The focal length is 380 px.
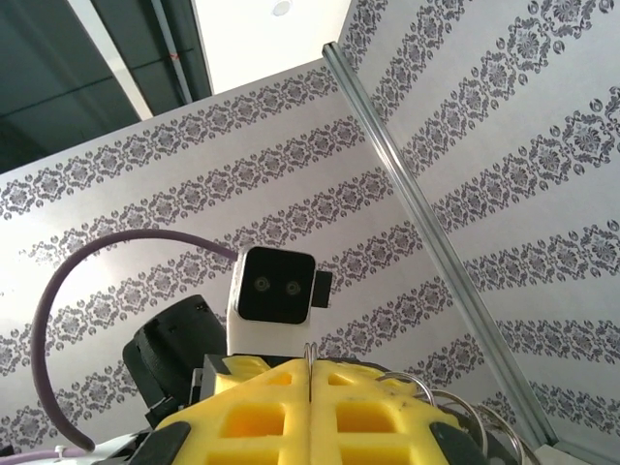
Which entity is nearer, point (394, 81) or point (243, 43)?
point (394, 81)

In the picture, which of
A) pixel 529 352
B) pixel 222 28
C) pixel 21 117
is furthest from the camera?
pixel 21 117

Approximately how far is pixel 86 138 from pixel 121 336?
3.441 meters

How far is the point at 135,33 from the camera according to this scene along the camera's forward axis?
107.14 inches

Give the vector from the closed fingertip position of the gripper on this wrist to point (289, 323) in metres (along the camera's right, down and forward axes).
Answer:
(-0.013, 0.015, 0.127)

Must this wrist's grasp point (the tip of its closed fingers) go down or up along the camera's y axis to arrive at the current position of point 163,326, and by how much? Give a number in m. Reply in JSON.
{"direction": "down", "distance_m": 0.027}

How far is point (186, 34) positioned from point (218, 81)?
0.582 meters

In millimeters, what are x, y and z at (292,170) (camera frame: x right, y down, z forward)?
(-39, -141, 821)

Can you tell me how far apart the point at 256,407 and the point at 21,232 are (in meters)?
0.845

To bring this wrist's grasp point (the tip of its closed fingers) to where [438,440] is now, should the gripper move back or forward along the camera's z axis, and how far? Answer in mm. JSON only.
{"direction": "back", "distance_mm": 35}

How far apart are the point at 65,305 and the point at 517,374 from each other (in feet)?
2.945

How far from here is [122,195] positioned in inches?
29.88

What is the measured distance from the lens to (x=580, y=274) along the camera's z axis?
0.539 meters

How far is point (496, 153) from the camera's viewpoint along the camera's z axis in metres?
0.587

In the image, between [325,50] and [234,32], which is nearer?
[325,50]

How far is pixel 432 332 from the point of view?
794 millimetres

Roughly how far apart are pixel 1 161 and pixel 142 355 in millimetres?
4136

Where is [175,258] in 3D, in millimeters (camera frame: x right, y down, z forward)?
(-266, 43, 752)

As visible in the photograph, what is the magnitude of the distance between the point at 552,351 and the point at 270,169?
633 mm

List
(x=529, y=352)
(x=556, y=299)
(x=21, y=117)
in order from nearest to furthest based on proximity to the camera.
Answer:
(x=556, y=299)
(x=529, y=352)
(x=21, y=117)

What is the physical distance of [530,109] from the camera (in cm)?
50.2

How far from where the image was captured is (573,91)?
442 millimetres

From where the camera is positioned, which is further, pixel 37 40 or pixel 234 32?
pixel 37 40

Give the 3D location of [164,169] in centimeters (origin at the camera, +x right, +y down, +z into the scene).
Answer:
(-30.0, -13.9, 78.1)

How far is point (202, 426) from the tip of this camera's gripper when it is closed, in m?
0.036

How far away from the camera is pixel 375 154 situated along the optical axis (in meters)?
0.857

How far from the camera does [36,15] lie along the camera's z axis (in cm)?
249.5
